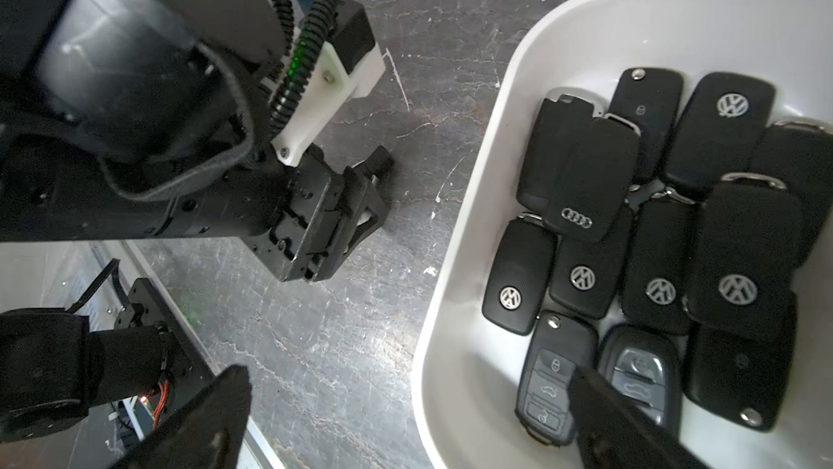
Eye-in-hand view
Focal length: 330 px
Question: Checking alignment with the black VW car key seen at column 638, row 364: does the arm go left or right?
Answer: right

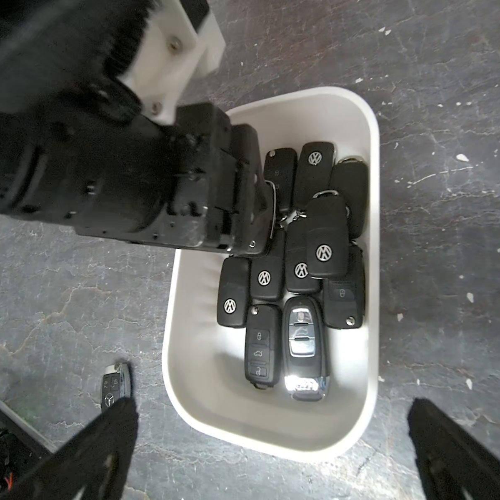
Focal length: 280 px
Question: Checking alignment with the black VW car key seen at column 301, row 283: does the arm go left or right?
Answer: right

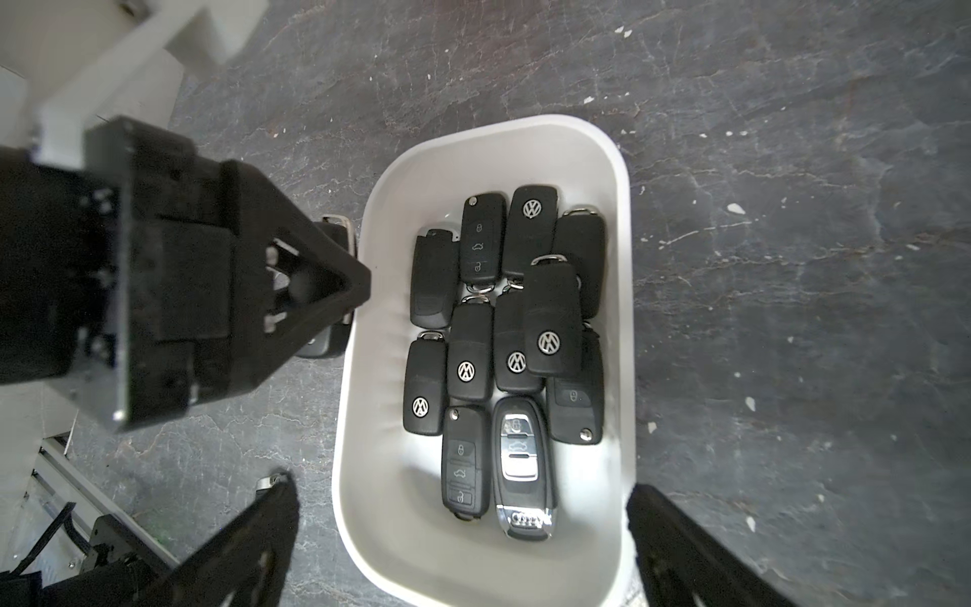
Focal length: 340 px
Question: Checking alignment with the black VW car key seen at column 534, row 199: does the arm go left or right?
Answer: right

